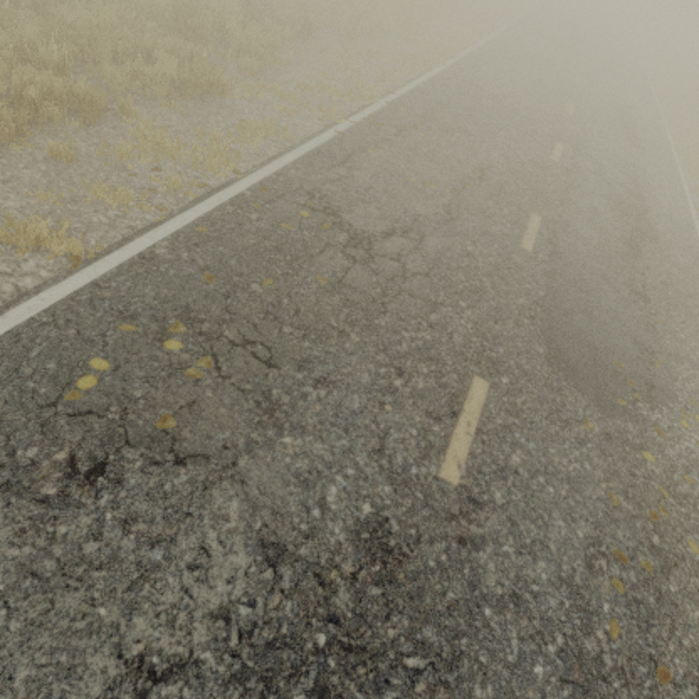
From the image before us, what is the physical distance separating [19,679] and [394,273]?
5.22 metres

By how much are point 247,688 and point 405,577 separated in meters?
1.30

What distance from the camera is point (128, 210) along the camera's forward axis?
5696 millimetres

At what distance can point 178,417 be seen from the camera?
12.9 ft

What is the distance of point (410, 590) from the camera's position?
3607 millimetres

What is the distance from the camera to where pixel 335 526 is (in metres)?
3.74

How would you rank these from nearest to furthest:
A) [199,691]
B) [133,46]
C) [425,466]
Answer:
[199,691], [425,466], [133,46]

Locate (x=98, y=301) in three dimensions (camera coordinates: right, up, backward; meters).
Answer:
(-2.19, 0.41, -4.53)

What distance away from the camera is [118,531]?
3157mm

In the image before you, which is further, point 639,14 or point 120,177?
point 639,14

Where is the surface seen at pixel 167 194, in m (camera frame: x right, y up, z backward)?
(-2.19, 1.83, -6.34)

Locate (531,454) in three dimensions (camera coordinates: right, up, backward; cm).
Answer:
(167, -99, -509)

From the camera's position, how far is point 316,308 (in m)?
5.48

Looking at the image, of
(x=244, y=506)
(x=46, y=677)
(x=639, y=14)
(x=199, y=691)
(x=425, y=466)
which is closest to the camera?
(x=46, y=677)

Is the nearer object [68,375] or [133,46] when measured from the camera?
[68,375]

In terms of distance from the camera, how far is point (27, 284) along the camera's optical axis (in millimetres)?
4552

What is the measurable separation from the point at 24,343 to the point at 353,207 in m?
4.65

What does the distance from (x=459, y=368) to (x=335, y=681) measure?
3328 mm

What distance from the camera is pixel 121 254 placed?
510 cm

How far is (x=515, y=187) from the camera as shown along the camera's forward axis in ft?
33.2

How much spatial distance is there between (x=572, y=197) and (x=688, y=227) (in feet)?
12.0
